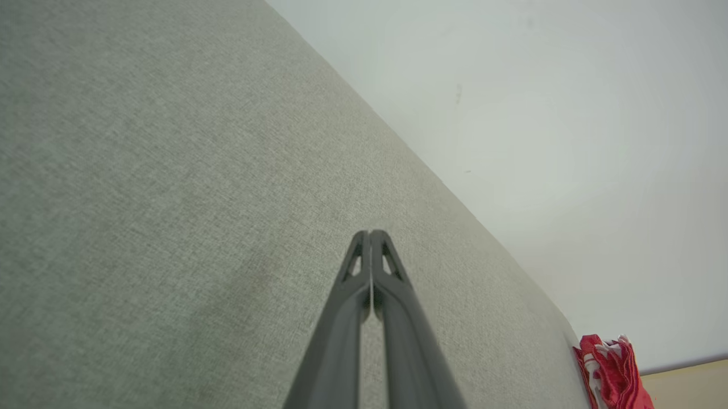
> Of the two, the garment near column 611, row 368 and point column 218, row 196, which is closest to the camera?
point column 218, row 196
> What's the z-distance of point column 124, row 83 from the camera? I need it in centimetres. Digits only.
14.2
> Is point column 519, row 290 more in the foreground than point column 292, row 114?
No
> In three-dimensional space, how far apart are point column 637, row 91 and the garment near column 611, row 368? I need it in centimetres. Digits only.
48.0
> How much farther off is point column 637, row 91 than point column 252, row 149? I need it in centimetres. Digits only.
31.2
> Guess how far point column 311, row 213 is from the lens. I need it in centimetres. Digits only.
18.2
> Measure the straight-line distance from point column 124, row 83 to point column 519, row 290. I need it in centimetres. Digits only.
47.2
